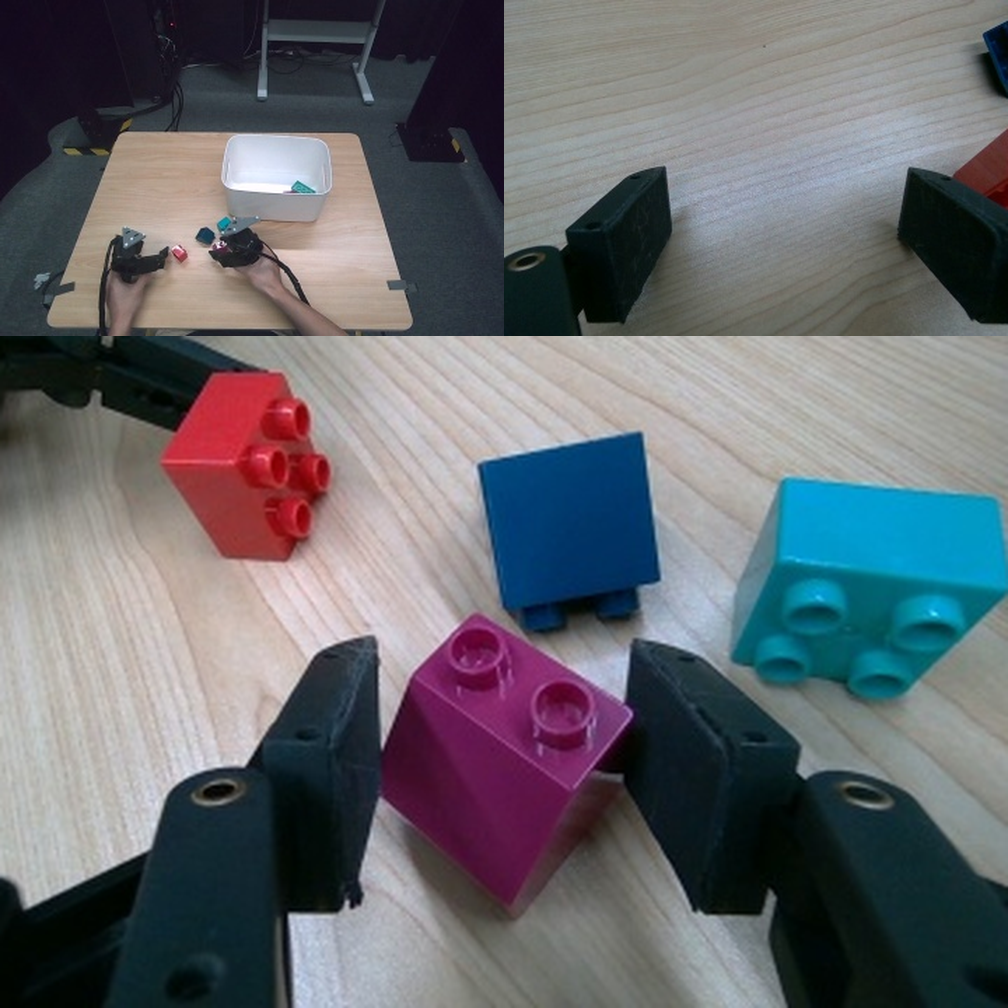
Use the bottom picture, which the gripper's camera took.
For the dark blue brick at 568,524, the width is 3.1 centimeters.
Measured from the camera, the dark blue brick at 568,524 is 11.7 centimeters away.
